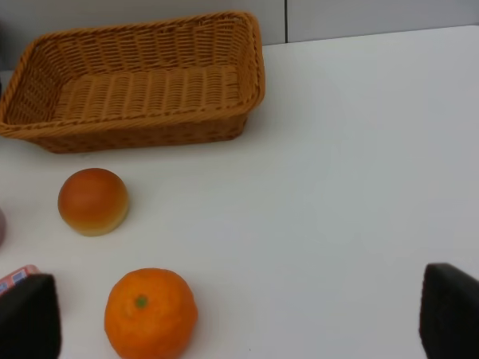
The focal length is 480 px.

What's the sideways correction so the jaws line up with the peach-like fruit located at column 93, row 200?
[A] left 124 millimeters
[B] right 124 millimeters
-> A
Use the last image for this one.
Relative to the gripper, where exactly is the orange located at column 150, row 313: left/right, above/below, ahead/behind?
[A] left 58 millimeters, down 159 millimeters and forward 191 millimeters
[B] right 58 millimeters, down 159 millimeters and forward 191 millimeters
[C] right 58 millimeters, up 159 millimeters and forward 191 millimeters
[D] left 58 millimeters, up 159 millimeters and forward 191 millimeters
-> A
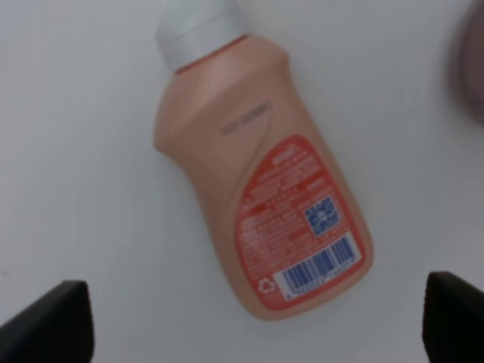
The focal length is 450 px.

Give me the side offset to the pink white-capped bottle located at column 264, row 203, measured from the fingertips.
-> right 3 millimeters
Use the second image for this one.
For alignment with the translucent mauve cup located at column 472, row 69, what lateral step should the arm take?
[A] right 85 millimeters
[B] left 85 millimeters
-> A
